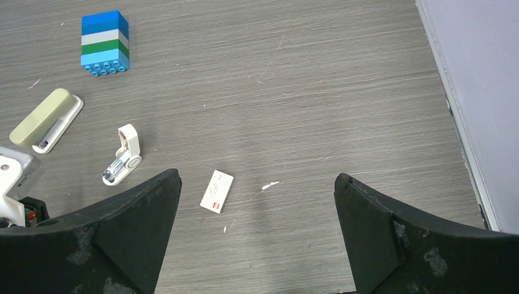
Measure the sideways offset of the small white red-marked box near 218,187 from the jaws.
It's 2.2 inches left.

please estimate depth for the stapler near 38,131
Estimated at 15.3 inches.

Question for the scene: gripper goes 9 inches ahead in its facing direction — is the small white red-marked box still beyond it? (Y/N)
N

